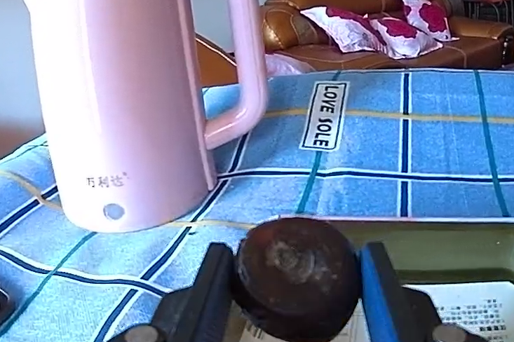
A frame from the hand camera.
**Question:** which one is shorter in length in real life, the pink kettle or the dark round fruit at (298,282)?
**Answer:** the dark round fruit

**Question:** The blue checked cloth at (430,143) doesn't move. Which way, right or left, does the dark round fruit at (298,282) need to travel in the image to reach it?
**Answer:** right

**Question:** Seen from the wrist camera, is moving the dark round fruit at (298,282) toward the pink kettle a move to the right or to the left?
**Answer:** left

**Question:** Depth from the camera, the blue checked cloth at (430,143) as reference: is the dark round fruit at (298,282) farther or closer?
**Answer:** closer

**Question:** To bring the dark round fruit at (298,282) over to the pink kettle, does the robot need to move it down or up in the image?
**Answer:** up

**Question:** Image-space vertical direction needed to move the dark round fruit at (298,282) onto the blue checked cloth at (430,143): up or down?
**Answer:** up

